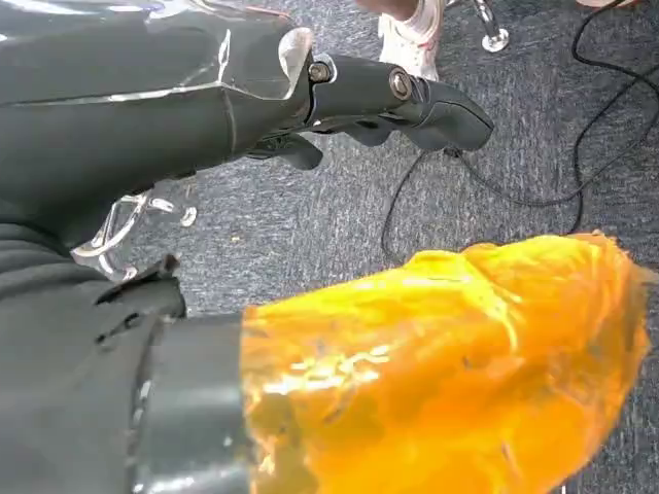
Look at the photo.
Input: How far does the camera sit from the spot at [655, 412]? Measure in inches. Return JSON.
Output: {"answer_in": 18.1}
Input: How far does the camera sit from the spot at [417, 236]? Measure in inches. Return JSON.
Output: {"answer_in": 27.4}
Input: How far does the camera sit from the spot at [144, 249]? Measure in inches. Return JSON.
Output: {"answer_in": 39.7}
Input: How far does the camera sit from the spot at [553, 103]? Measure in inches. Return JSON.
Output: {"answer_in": 25.5}
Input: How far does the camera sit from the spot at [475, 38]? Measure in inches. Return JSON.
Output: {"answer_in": 29.9}
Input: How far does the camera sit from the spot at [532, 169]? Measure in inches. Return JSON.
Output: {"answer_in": 24.9}
